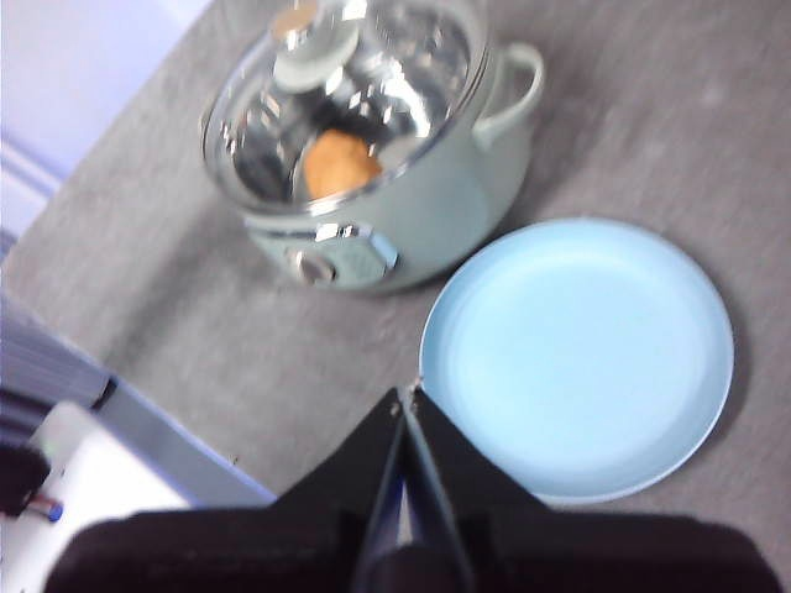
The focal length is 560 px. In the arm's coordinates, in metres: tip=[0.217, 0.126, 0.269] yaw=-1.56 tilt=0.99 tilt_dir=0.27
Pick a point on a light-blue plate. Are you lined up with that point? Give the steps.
Light-blue plate: at (577, 345)
Spot straight below the gripper: (555, 556)
Gap right in the picture ≈ 0.034 m
Gap up in the picture ≈ 0.133 m
Picture right, in the arm's axes = (cos(yaw), sin(yaw)) = (cos(-1.56), sin(-1.56)) = (0.011, -1.000)
Picture up, in the arm's axes = (-sin(yaw), cos(yaw)) = (1.000, 0.011)
Move = gap right × picture right + gap up × picture up = 0.034 × (0.011, -1.000) + 0.133 × (1.000, 0.011) = (0.133, -0.033) m
Goal = tip + move = (0.217, 0.126) + (0.133, -0.033) = (0.350, 0.093) m
Length of the move = √(0.133² + (-0.033)²) = 0.137 m
Lined up (within 0.02 m)? 0.137 ≥ 0.02, so no
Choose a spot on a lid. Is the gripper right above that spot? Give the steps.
Lid: at (339, 56)
Spot straight below the gripper: (555, 556)
Gap right in the picture ≈ -0.086 m
Gap up in the picture ≈ 0.301 m
Picture right, in the arm's axes = (cos(yaw), sin(yaw)) = (cos(-1.56), sin(-1.56)) = (0.011, -1.000)
Picture up, in the arm's axes = (-sin(yaw), cos(yaw)) = (1.000, 0.011)
Move = gap right × picture right + gap up × picture up = -0.086 × (0.011, -1.000) + 0.301 × (1.000, 0.011) = (0.300, 0.089) m
Goal = tip + move = (0.217, 0.126) + (0.300, 0.089) = (0.517, 0.215) m
Length of the move = √(0.300² + 0.089²) = 0.313 m
Lined up (within 0.02 m)? 0.313 ≥ 0.02, so no
